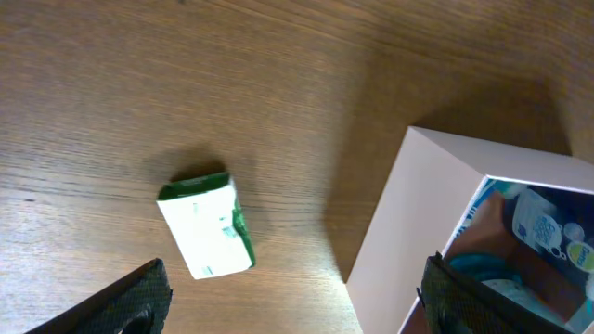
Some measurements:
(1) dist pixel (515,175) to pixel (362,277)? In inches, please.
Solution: ~6.7 in
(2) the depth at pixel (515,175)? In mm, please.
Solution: ~187 mm
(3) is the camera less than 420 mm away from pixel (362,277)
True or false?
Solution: true
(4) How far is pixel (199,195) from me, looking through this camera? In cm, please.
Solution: ~22.7 cm
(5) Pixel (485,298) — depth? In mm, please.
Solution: ~67 mm
